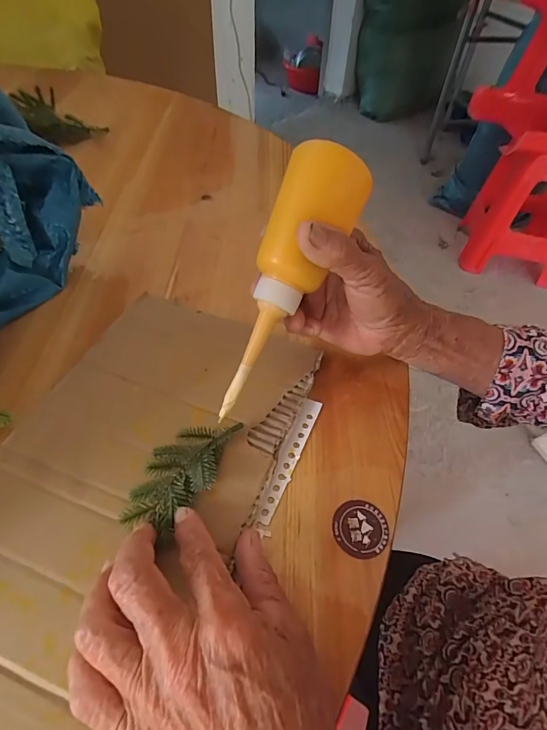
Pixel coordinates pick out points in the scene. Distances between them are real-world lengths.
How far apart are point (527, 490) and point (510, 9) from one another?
1.639m

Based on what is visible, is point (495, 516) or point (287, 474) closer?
point (287, 474)

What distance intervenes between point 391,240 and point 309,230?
1.509 m

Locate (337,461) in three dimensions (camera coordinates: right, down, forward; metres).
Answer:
(0.044, 0.066, 0.266)

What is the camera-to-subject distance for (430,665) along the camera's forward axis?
0.341 metres

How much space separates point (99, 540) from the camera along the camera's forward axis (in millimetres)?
226

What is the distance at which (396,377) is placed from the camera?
1.020 ft

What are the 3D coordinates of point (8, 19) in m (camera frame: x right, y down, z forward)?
(-0.669, -0.873, 1.031)

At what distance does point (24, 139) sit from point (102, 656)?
13.66 inches

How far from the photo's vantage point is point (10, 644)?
0.194 m

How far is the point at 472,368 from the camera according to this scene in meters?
0.303

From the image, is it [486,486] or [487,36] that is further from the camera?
[487,36]

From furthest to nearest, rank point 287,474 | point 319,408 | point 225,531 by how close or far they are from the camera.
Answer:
point 319,408, point 287,474, point 225,531

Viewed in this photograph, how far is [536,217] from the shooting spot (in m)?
1.381

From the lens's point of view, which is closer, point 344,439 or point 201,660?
point 201,660

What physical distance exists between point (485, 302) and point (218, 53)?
1511mm

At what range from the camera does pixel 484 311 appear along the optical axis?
4.750 feet

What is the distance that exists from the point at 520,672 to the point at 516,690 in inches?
0.58

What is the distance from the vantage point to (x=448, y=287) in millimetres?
1409

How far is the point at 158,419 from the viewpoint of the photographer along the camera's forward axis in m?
0.275

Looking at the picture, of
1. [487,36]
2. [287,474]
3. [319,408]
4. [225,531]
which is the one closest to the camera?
[225,531]

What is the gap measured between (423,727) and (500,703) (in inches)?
3.43

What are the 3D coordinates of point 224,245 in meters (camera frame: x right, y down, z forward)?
(-0.050, -0.123, 0.411)
